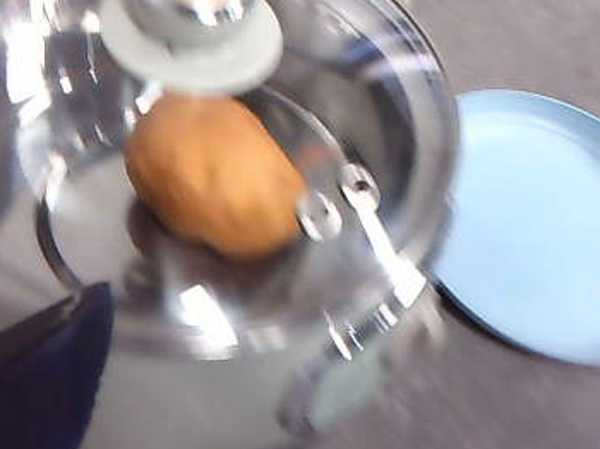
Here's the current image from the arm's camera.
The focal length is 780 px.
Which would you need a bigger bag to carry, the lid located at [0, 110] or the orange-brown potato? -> The lid
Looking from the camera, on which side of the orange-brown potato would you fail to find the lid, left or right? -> Right
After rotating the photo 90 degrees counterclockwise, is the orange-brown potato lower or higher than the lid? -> Higher
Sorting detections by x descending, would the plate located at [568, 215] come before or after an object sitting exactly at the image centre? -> Before
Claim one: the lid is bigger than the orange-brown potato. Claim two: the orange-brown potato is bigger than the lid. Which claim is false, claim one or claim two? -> Claim two
